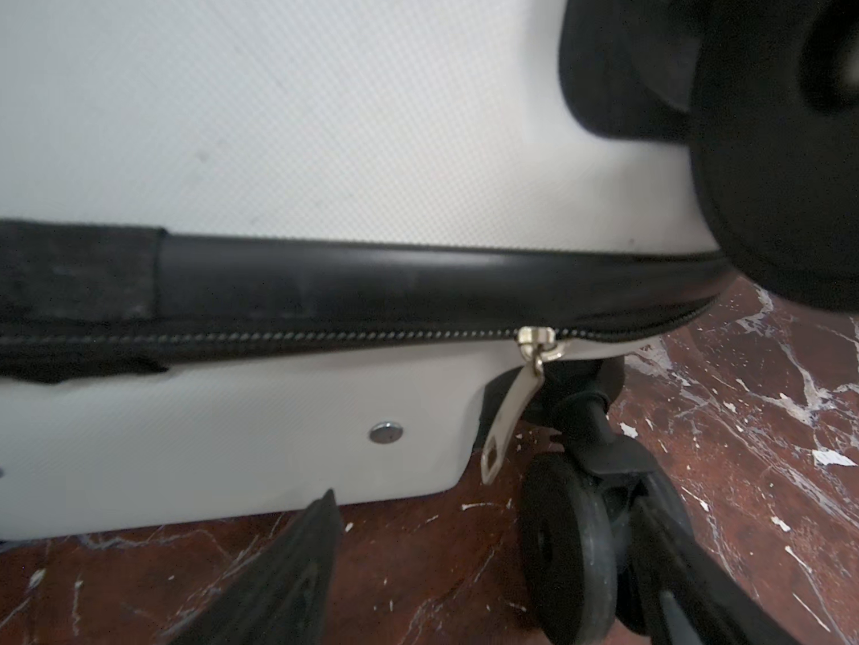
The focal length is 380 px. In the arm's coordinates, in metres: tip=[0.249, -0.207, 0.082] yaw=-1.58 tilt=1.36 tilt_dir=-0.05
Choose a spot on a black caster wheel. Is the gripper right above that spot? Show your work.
Black caster wheel: at (567, 548)
Going straight down, the gripper lands at: (441, 620)
Error right in the picture: about 0.034 m
Error up in the picture: about 0.008 m
Picture right, in the arm's axes = (cos(yaw), sin(yaw)) = (cos(-1.58), sin(-1.58)) = (-0.009, -1.000)
Picture up, in the arm's axes = (-sin(yaw), cos(yaw)) = (1.000, -0.009)
Move = error right * picture right + error up * picture up = 0.034 * (-0.009, -1.000) + 0.008 * (1.000, -0.009) = (0.008, -0.034) m
New position = tip + move = (0.249, -0.207) + (0.008, -0.034) = (0.257, -0.241) m
Length of the move = sqrt(0.008^2 + (-0.034)^2) = 0.035 m
Lined up (within 0.02 m)? 0.035 >= 0.02, so no
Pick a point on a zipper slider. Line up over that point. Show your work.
Zipper slider: at (540, 347)
Going straight down, the gripper lands at: (441, 620)
Error right in the picture: about 0.005 m
Error up in the picture: about 0.018 m
Picture right, in the arm's axes = (cos(yaw), sin(yaw)) = (cos(-1.58), sin(-1.58)) = (-0.009, -1.000)
Picture up, in the arm's axes = (-sin(yaw), cos(yaw)) = (1.000, -0.009)
Move = error right * picture right + error up * picture up = 0.005 * (-0.009, -1.000) + 0.018 * (1.000, -0.009) = (0.018, -0.005) m
New position = tip + move = (0.249, -0.207) + (0.018, -0.005) = (0.267, -0.212) m
Length of the move = sqrt(0.018^2 + (-0.005)^2) = 0.019 m
Already lined up (within 0.02 m)? 0.019 < 0.02, so yes
